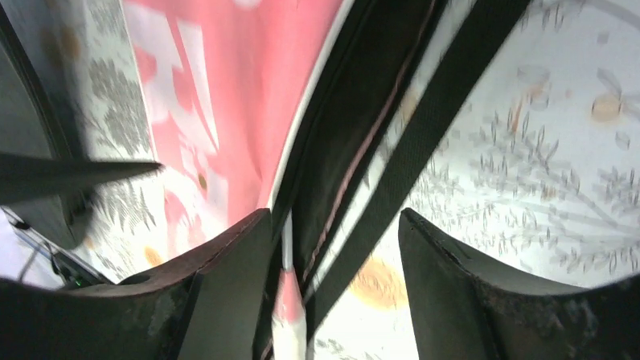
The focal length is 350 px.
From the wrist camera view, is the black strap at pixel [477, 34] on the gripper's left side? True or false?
False.
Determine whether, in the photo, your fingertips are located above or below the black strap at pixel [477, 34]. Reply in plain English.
In the photo, the fingertips are below the black strap at pixel [477, 34].
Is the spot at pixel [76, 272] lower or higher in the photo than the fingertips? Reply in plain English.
In the photo, the spot at pixel [76, 272] appears lower than the fingertips.
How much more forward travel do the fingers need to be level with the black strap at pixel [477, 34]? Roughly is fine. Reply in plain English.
Roughly 5 cm.
